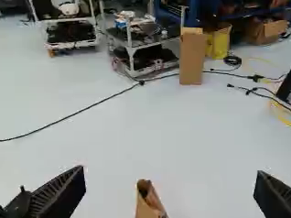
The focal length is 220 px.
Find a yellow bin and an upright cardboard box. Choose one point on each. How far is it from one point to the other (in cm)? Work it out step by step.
Yellow bin: at (218, 42), depth: about 224.9 cm
Upright cardboard box: at (192, 60), depth: about 182.0 cm
Gap across the image: about 43.7 cm
Depth gap = 224.9 - 182.0 = 42.9 cm
Total distance = sqrt(gap across the image^2 + depth gap^2) = sqrt(43.7^2 + 42.9^2) = 61.2 cm
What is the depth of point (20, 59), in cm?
226.9
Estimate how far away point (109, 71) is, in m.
2.098
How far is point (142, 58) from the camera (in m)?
2.002
